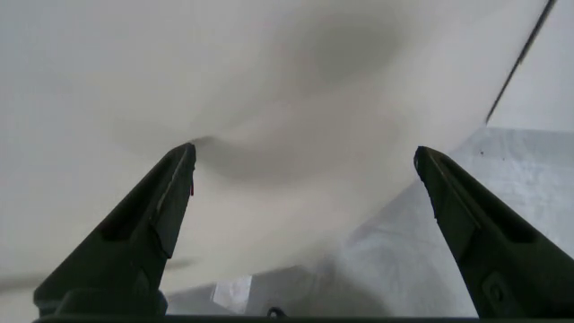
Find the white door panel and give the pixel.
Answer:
[296, 81]

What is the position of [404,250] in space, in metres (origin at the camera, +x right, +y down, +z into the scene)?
(0.254, 0.195, 0.623)

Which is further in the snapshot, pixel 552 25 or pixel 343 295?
pixel 343 295

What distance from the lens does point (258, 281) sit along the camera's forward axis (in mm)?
759

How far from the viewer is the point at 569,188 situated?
0.54 m

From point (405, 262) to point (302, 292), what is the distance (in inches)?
9.84

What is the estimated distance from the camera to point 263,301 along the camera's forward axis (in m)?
0.74

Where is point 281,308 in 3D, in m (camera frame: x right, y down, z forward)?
(-0.011, 0.365, 0.715)

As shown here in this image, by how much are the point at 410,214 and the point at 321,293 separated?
0.27 m

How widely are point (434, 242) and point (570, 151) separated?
304 millimetres

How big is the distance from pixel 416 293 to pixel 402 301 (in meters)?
0.03

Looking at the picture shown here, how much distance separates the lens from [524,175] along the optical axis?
1.864 ft

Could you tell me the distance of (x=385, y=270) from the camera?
0.63 m

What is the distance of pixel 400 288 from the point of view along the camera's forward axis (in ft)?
2.00

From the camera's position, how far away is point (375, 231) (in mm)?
659

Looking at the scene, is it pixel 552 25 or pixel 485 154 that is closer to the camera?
pixel 552 25

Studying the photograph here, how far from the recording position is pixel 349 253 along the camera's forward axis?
673 millimetres
